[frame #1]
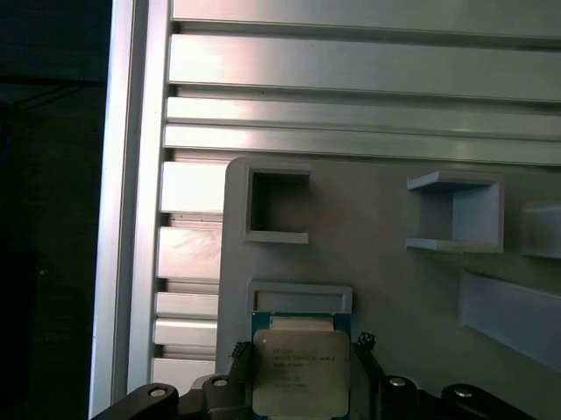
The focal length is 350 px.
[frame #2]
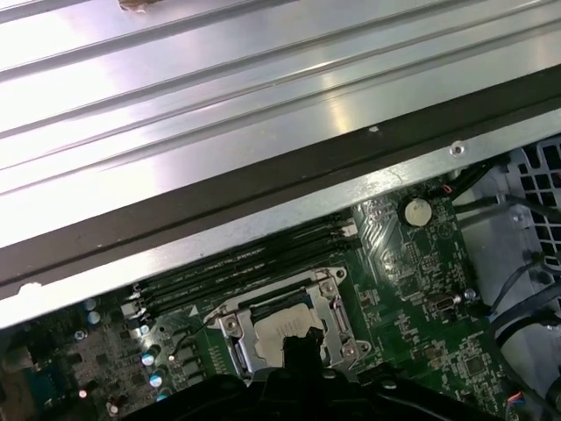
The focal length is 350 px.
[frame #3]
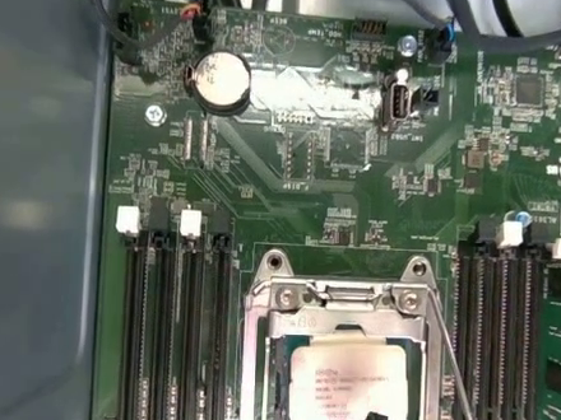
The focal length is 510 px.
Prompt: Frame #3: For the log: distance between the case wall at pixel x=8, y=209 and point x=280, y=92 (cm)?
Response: 10.6 cm

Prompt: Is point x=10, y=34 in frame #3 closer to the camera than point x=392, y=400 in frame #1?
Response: no

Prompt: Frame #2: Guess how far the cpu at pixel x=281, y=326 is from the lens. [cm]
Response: 23.3 cm

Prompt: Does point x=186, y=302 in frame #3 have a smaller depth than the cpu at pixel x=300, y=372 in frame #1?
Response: no

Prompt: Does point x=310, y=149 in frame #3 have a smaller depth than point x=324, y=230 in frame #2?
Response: yes

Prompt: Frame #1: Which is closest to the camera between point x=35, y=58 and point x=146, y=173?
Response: point x=146, y=173

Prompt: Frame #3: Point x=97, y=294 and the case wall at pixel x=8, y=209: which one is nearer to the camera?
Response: the case wall at pixel x=8, y=209

